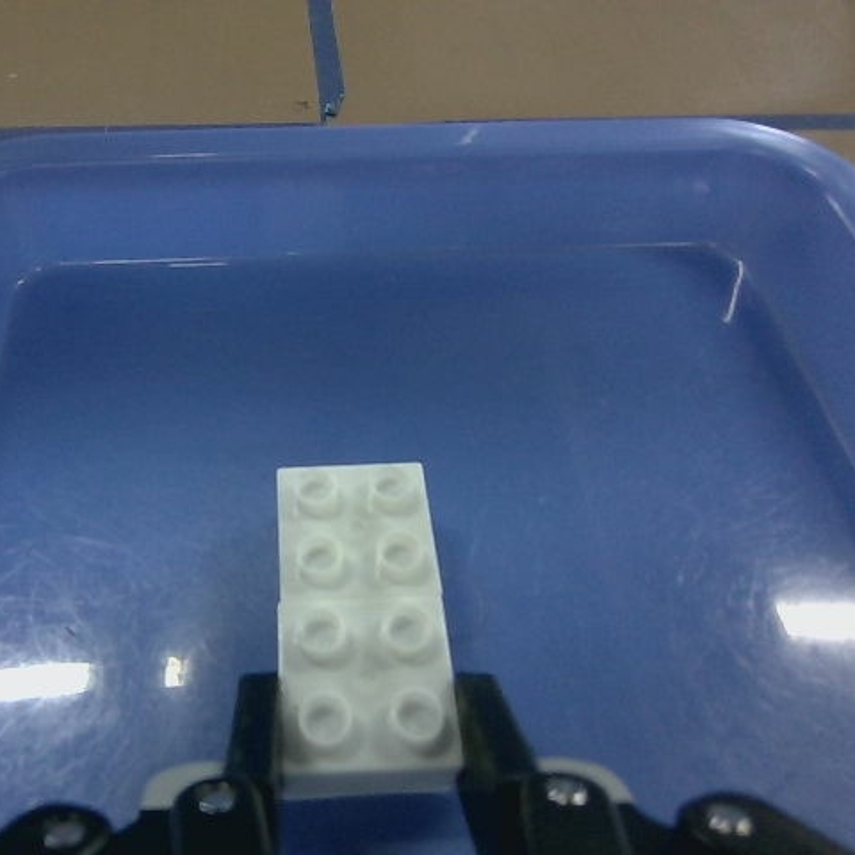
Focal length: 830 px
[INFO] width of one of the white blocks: 3 cm.
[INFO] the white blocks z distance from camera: 16 cm.
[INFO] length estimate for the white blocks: 7 cm.
